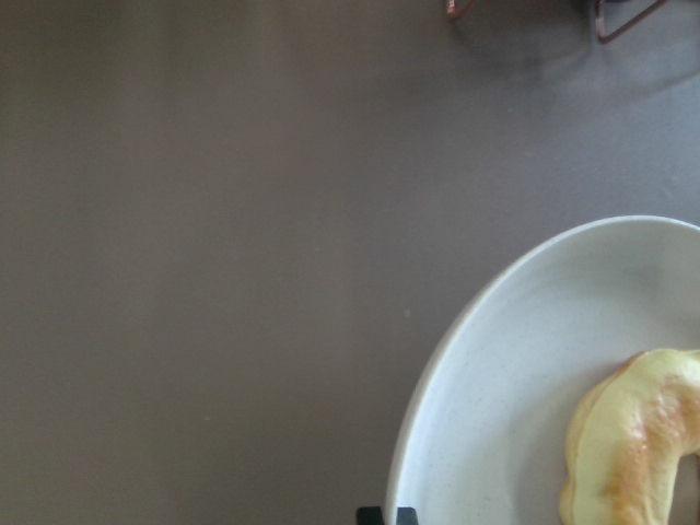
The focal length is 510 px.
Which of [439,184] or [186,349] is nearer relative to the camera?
[186,349]

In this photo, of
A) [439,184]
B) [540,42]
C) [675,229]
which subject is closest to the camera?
[675,229]

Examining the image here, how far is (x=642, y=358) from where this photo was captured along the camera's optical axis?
19.2cm

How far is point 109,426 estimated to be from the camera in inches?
7.40

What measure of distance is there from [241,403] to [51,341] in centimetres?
7.3

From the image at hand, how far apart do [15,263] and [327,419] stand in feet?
0.431

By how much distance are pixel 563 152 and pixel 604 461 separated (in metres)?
0.153

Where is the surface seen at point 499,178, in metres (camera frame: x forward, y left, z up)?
(0.248, -0.073, 0.042)

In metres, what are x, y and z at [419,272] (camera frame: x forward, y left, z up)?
(0.226, -0.031, -0.003)

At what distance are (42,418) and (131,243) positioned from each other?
70 millimetres

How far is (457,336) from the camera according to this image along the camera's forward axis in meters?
0.168

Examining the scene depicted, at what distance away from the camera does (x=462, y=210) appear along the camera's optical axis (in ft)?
0.786

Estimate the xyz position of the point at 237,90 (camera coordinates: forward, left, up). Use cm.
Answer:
(21.4, 4.7, 7.4)

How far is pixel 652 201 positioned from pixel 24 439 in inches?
12.10

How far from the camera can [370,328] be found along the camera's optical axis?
21.6 centimetres

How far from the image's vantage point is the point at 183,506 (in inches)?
7.57

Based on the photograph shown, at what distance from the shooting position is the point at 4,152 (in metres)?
0.187

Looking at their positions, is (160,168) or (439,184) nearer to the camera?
(160,168)

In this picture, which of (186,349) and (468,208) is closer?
(186,349)

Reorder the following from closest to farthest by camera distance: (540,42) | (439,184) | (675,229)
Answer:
(675,229) < (439,184) < (540,42)

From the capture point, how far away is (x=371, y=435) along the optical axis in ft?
0.695

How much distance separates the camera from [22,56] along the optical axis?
0.191 m

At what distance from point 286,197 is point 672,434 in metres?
0.171
